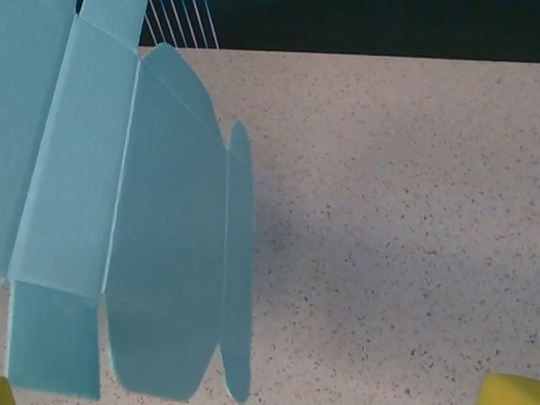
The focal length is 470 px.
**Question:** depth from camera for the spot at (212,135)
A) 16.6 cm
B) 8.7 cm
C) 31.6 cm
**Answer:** C)

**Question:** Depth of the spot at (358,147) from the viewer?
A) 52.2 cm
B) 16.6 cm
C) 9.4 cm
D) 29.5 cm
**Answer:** A)

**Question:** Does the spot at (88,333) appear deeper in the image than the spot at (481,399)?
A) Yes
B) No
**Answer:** A)

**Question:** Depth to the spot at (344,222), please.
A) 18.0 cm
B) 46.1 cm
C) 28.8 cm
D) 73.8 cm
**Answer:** B)

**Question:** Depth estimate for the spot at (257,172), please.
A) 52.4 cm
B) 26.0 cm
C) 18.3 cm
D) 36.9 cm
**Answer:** A)

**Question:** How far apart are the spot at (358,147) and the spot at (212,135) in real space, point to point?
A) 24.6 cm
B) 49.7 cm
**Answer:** A)

